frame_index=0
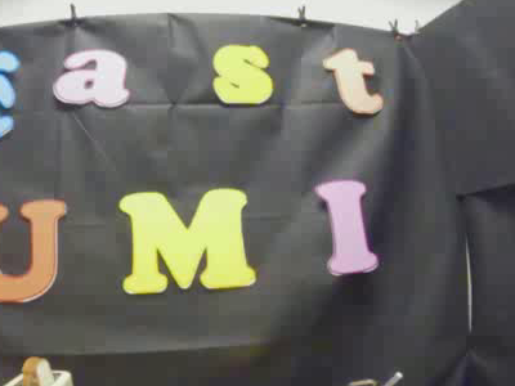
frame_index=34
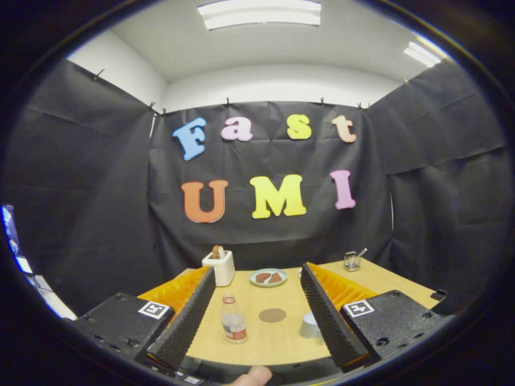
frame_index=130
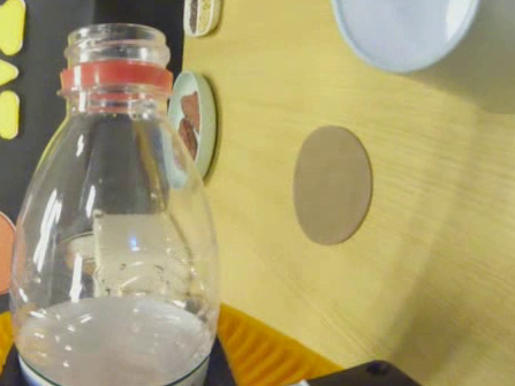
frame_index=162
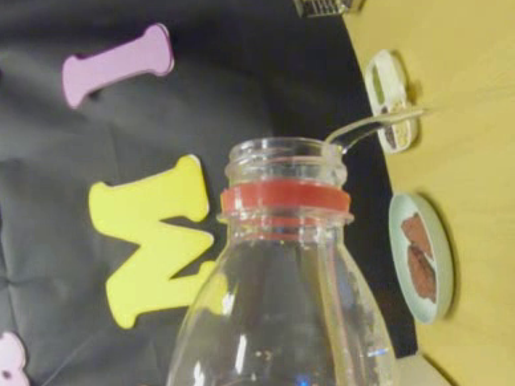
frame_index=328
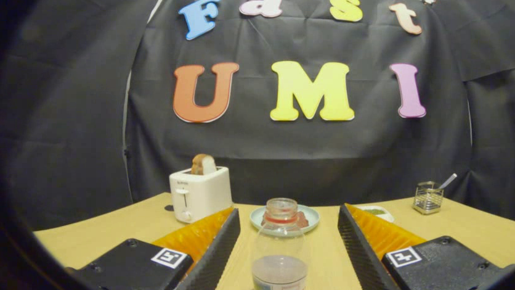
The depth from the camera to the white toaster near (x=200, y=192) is 489 mm.
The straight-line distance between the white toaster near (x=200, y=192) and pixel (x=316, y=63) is 729 mm.
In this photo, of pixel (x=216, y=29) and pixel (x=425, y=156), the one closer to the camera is pixel (x=425, y=156).
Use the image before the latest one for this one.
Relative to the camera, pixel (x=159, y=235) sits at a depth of 876 mm.
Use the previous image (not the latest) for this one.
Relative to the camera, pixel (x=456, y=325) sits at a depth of 498 mm.
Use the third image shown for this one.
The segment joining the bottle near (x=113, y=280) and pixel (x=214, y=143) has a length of 450 mm.
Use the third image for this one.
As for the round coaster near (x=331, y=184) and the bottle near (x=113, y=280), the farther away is the round coaster.
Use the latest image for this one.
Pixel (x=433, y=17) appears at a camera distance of 649 mm.
